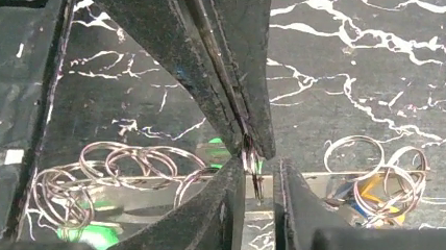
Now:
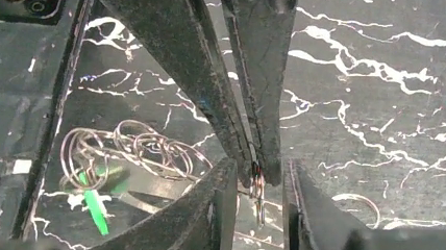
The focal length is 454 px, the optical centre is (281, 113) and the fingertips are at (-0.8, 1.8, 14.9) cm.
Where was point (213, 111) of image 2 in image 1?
[192, 82]
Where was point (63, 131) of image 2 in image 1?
[54, 118]
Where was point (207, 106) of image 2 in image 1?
[186, 77]
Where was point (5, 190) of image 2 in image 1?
out of view
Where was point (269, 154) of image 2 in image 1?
[259, 126]
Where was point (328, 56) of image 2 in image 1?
[332, 28]
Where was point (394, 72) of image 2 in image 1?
[402, 42]
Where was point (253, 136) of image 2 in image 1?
[240, 108]
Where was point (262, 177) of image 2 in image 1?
[255, 150]
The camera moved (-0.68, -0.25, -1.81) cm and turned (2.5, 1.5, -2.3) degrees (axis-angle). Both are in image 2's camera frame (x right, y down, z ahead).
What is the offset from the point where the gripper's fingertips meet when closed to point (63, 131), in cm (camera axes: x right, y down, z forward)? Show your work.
Same point in image 1: (54, 118)
Lens distortion: small
With the camera's turn undone = (54, 118) rotated by (-2.5, -1.5, 2.3) degrees = (38, 129)
Parallax in x = 38 - 63 = -25 px
Pixels from centre = 38 - 281 = -243 px
Depth = (focal length * move right - pixels from centre * move ahead) / parallax = (454 * (-0.68) - (-243) * (-1.81)) / (-25) = (-308.72 - 439.83) / (-25) = -748.55 / (-25) = 29.9 cm
Right of the camera = (x - centre x) * depth / focal length = (63 - 281) * 29.9 / 454 = -14.4 cm
Down from the camera = (y - centre y) * depth / focal length = (131 - 113) * 29.9 / 454 = 1.2 cm
Offset = (right, down, depth) - fingertips = (-14.4, 1.2, 29.9) - (-0.8, 1.8, 14.9) = (-13.6, -0.6, 15.0) cm
Would the fingertips close on that exact spot? no
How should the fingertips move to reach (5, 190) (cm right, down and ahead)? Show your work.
Same point in image 1: out of view, so can't triangulate
Depth: about 28.6 cm
Right of the camera: about -17.6 cm
Down from the camera: about 4.9 cm
Offset = (right, down, depth) - fingertips = (-17.6, 4.9, 28.6) - (-0.8, 1.8, 14.9) = (-16.8, 3.1, 13.7) cm
Would the fingertips close on that exact spot? no
